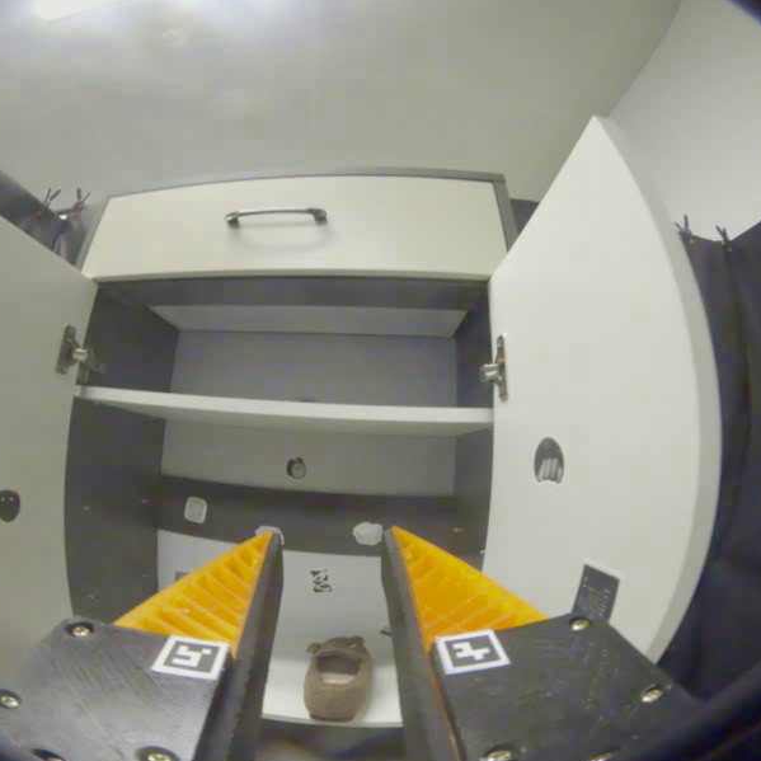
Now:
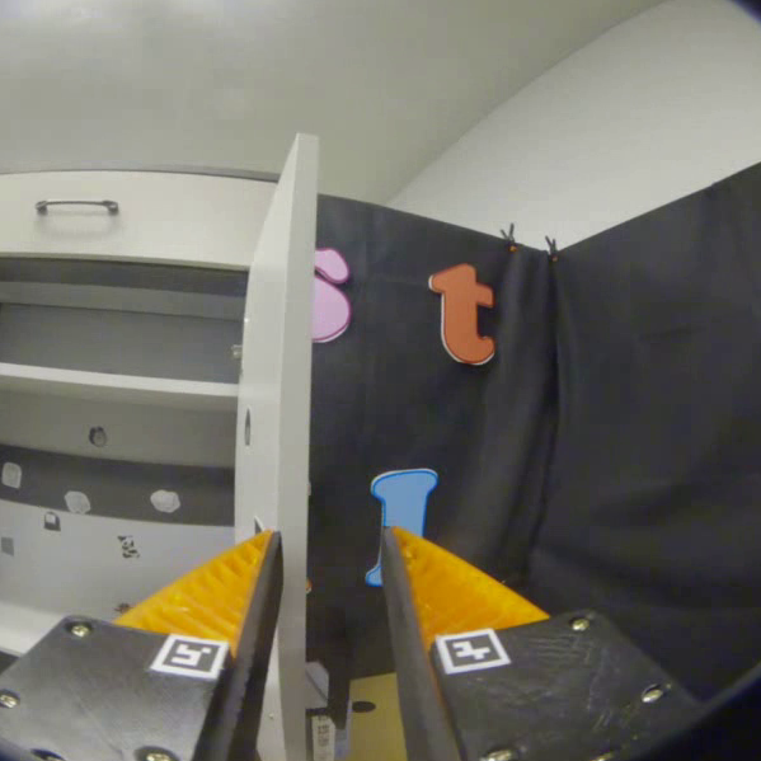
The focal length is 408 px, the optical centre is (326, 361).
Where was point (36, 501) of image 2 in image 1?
[221, 537]
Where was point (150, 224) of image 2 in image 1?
[366, 232]
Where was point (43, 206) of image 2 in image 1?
[235, 218]
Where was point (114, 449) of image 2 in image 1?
[315, 480]
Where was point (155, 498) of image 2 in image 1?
[358, 531]
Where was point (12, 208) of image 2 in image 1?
[196, 223]
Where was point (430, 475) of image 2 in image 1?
hidden
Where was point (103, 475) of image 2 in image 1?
[301, 508]
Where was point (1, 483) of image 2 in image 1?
[183, 519]
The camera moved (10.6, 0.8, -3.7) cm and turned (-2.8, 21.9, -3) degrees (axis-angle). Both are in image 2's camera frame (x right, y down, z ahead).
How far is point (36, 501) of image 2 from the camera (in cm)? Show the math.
Match in image 1: (221, 537)
Lens distortion: too large to triangulate
Depth by eye: about 54.6 cm
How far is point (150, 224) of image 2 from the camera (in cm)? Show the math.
Match in image 1: (366, 232)
Lens distortion: too large to triangulate
Depth by eye: about 45.1 cm
